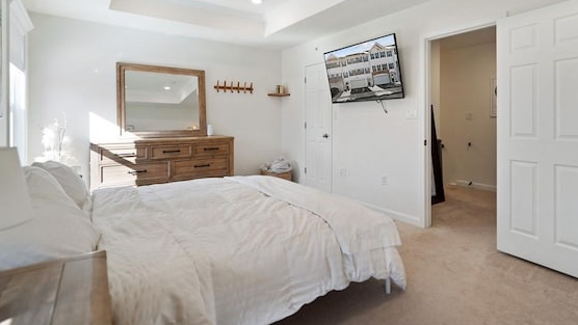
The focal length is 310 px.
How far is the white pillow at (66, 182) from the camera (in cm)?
195.2
